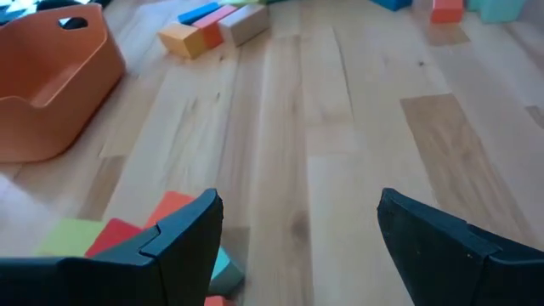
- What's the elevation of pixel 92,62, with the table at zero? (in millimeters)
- It's 48 mm up.
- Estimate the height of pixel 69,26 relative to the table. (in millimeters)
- It's 59 mm up.
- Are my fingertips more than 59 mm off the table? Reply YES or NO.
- YES
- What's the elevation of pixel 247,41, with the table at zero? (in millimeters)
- It's 0 mm up.
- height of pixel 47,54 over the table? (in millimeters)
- It's 36 mm up.
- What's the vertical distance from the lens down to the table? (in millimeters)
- It's 185 mm up.
